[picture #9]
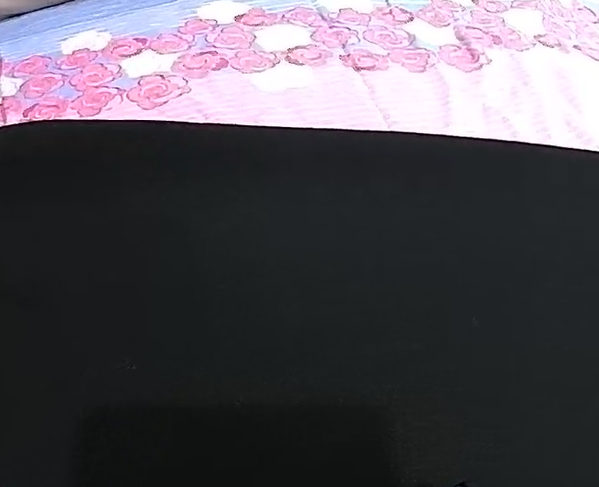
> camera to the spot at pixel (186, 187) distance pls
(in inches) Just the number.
8.2
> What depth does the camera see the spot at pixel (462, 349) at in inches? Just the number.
6.6
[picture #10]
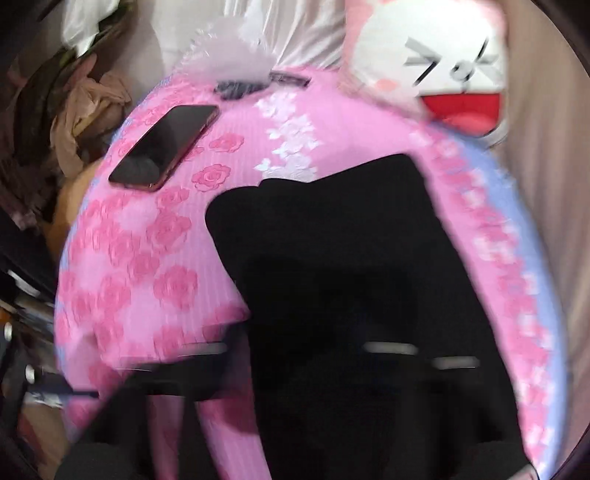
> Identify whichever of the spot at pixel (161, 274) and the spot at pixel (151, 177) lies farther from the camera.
spot at pixel (151, 177)
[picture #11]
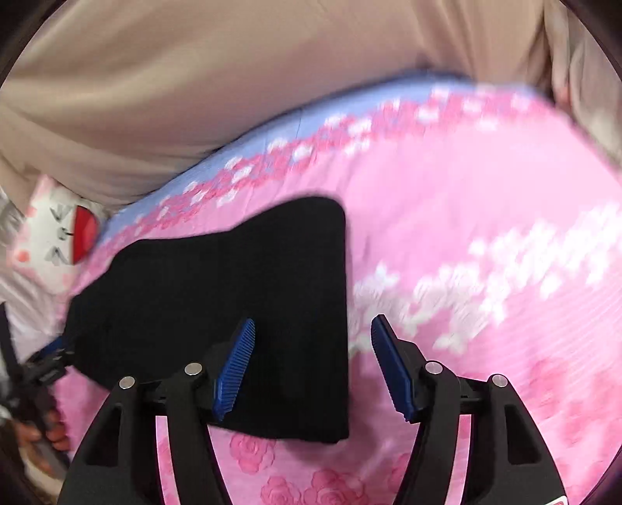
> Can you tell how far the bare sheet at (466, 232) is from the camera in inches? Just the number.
6.5
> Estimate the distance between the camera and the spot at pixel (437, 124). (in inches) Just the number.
9.9
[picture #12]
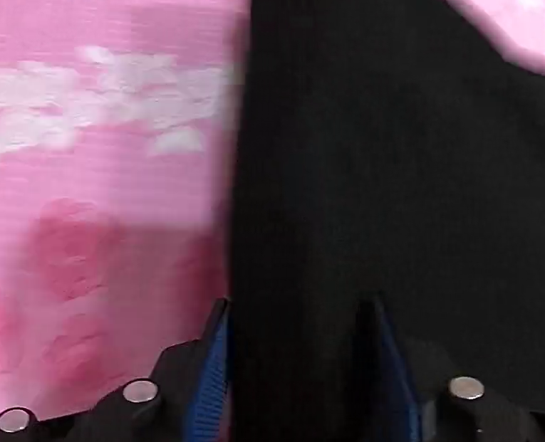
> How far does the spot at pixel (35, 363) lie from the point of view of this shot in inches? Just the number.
5.1
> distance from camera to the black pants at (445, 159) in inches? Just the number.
6.7
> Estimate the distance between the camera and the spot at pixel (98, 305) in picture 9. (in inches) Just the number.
6.9
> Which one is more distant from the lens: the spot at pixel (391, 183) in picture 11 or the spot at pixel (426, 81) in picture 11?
spot at pixel (426, 81) in picture 11
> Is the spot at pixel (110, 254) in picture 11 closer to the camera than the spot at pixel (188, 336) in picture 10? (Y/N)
N.
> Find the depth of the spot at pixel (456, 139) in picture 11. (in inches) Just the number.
9.0
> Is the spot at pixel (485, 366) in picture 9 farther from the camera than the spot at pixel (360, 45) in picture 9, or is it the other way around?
spot at pixel (360, 45) in picture 9
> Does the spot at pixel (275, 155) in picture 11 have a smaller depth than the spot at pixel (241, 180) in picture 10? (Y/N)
N.
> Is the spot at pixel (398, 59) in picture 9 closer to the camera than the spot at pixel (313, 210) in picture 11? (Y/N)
N.
